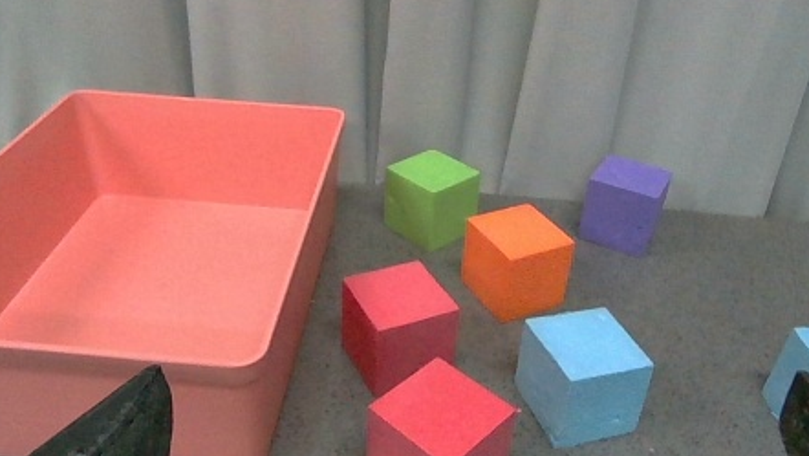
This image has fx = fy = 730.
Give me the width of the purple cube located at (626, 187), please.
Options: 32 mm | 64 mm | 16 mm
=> 64 mm
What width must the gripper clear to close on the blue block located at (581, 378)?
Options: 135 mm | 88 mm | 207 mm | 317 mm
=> 88 mm
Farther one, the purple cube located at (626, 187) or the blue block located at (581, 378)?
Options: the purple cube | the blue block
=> the purple cube
